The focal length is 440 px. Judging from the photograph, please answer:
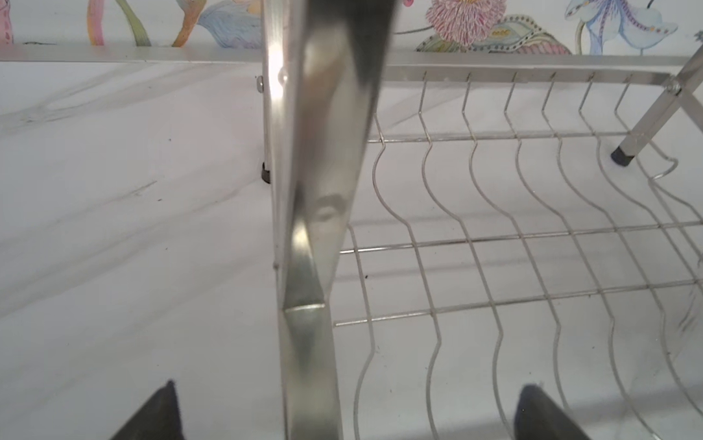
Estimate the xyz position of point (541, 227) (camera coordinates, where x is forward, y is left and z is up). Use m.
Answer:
(0.338, -0.145, -0.004)

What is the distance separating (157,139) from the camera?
1.063 ft

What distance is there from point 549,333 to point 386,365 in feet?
0.36

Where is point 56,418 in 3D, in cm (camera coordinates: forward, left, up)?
(22.6, 14.4, -8.9)

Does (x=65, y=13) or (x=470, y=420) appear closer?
(x=470, y=420)

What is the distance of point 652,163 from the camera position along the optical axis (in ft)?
1.31

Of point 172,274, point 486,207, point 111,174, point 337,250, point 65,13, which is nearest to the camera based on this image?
point 337,250

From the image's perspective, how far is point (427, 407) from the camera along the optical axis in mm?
257

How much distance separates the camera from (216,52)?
416 millimetres

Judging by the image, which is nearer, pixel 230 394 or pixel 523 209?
pixel 230 394

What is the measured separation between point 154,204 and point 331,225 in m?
0.25

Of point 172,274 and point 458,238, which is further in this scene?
point 458,238

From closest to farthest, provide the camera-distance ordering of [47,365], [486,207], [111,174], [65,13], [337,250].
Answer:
[337,250]
[47,365]
[111,174]
[486,207]
[65,13]

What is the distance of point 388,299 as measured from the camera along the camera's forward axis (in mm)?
287

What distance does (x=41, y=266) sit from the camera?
262 millimetres

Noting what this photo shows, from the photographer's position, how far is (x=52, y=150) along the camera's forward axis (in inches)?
11.96

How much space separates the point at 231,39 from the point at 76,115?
0.16 m

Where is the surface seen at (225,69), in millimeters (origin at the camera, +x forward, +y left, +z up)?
(376, 112, 126)

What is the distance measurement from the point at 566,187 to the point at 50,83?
42.5cm

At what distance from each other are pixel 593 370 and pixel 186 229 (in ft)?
0.89

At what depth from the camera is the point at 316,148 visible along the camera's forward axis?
66mm

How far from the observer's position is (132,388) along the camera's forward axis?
238 millimetres

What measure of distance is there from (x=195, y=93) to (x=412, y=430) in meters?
0.28
